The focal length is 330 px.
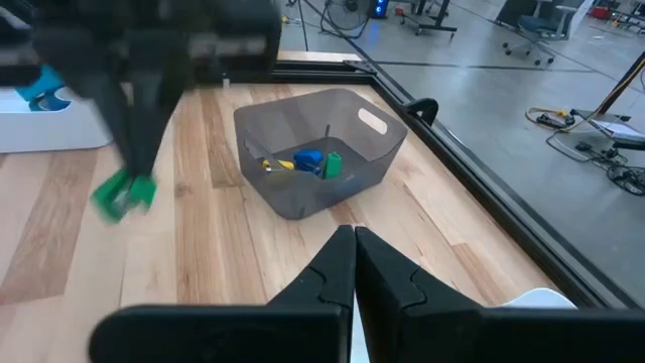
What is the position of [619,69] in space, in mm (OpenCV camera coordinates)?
(3629, -1395, 3973)

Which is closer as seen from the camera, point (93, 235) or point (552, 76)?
point (93, 235)

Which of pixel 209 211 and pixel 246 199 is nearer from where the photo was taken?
pixel 209 211

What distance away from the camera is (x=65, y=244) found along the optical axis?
311mm

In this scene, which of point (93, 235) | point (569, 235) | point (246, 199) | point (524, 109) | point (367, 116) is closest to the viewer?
point (93, 235)

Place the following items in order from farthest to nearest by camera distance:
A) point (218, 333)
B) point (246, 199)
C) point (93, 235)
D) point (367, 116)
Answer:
point (367, 116)
point (246, 199)
point (93, 235)
point (218, 333)

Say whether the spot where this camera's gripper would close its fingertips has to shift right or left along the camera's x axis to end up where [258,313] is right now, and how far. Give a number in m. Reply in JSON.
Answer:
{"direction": "left", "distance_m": 0.017}

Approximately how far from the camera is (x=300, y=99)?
45.0 centimetres

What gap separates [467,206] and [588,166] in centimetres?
279.1

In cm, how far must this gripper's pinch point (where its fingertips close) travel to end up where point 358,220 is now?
29.7

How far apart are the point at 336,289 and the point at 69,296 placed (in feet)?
1.02

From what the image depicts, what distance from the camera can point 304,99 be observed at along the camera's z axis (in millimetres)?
456

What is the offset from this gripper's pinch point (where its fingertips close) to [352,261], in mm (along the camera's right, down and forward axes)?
(-3, 0, -31)

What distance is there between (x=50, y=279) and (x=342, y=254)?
321 mm

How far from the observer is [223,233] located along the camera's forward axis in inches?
13.91

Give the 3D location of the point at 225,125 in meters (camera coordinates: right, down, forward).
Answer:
(-0.150, -0.090, 0.509)

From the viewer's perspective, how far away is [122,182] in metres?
0.18

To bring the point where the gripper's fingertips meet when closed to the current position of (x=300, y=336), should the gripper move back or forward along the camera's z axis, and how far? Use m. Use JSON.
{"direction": "back", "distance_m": 0.074}

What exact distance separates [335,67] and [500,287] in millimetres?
549

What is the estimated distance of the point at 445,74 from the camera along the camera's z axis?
3.55 metres

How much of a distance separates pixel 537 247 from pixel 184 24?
1.434ft

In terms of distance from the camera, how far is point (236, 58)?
228mm

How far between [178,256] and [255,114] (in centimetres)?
19.0

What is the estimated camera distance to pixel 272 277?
1.059ft

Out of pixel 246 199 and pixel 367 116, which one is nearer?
pixel 246 199

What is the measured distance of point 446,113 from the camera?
9.280ft

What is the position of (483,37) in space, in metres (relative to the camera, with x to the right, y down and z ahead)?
(2.394, -2.160, 4.827)
